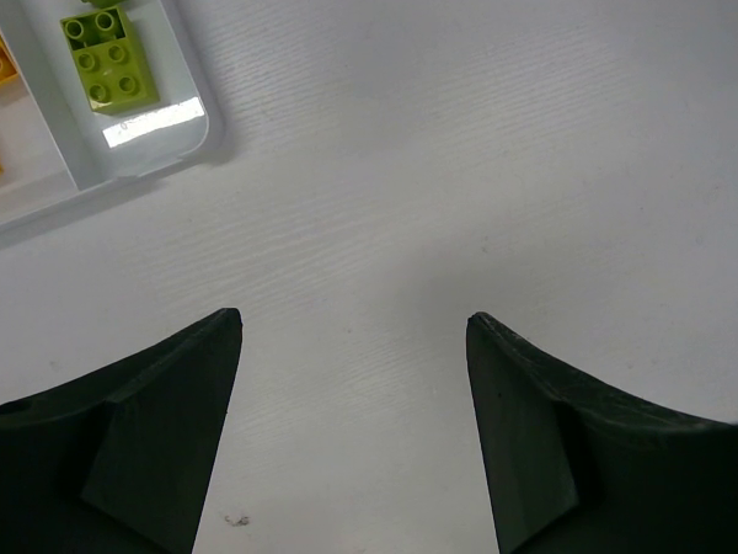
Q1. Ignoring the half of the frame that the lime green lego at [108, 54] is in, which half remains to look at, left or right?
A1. right

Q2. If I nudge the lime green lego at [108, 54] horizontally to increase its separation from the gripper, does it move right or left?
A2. left

